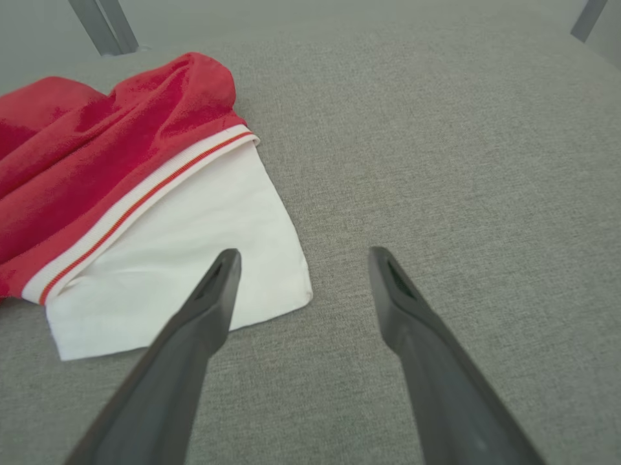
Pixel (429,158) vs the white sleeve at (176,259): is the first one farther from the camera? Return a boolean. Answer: True
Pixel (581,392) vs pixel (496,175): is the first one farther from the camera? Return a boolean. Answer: False
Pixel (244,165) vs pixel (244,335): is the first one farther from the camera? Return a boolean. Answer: True
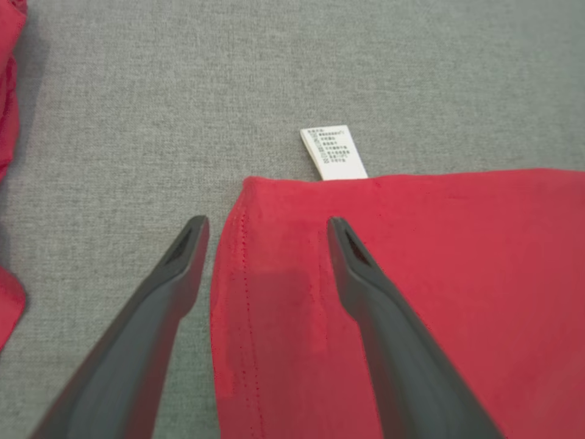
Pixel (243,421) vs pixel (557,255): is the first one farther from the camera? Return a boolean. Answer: False
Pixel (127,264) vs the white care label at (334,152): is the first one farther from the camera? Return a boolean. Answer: False
